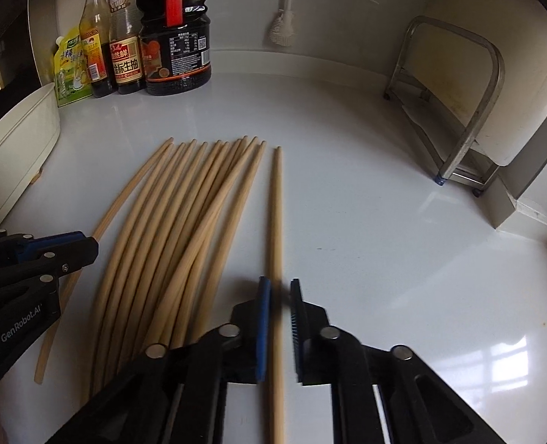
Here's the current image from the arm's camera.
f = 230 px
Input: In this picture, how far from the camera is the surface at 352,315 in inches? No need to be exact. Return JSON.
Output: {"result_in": 5}
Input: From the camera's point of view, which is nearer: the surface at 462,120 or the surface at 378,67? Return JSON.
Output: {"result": "surface at 462,120"}
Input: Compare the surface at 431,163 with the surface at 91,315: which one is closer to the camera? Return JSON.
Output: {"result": "surface at 91,315"}
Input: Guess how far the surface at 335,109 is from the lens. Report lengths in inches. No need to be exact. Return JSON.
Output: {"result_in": 10}
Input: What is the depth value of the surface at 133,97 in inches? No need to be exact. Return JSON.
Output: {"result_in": 11}
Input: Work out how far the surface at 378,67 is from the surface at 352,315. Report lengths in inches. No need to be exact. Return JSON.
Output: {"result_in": 15}
